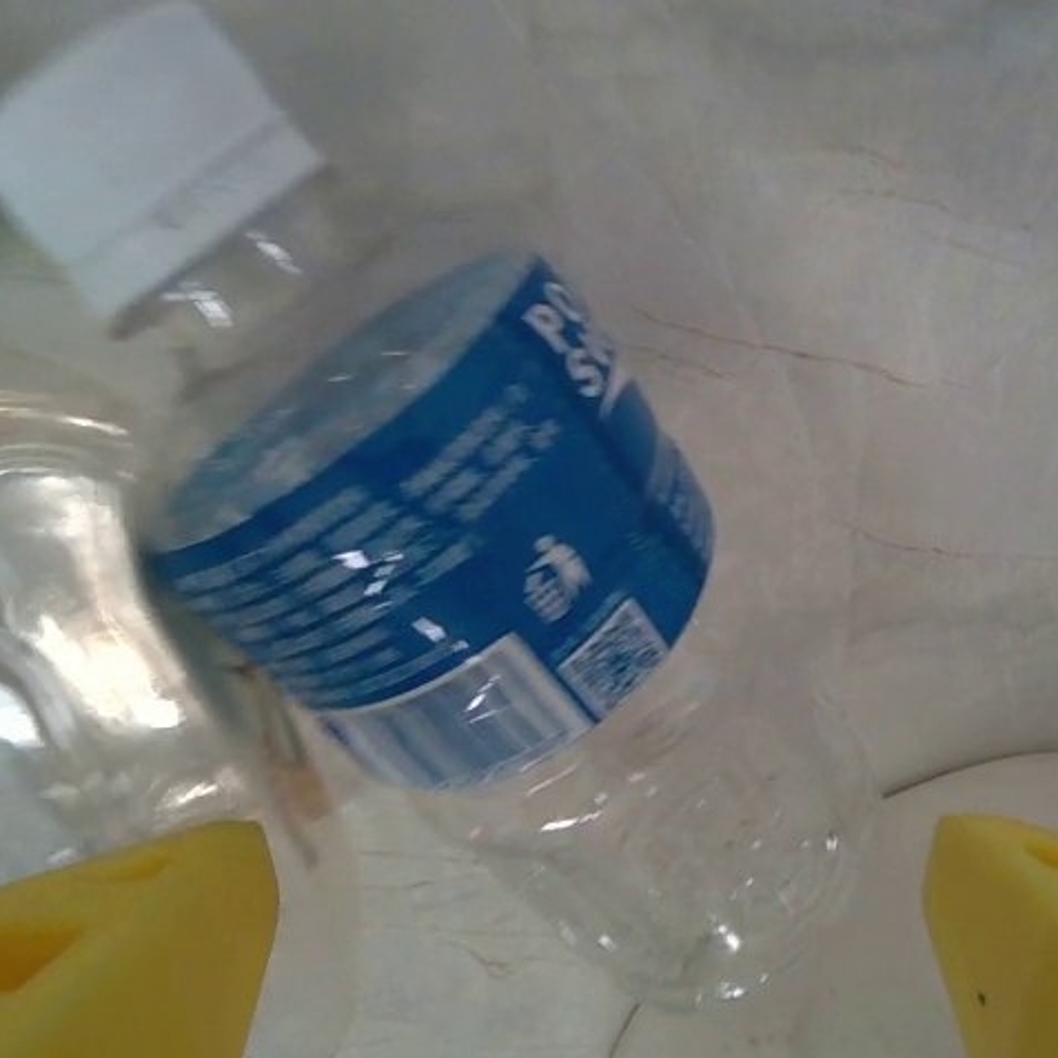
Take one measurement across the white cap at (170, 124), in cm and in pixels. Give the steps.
True size ≈ 2.8 cm
Edge pixels: (27, 232), (248, 67)
Size in the image = √((248 − 27)² + (232 − 67)²) = 276 px
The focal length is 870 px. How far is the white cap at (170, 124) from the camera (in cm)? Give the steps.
Distance from the camera = focal length × true size ÷ size in the image = 870 × 2.8 ÷ 276 = 8.8 cm
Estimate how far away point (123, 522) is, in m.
0.144
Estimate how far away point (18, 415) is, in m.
0.133
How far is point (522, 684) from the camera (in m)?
0.101
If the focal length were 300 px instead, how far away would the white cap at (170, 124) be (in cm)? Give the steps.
Distance from the camera = focal length × true size ÷ size in the image = 300 × 2.8 ÷ 276 = 3.0 cm
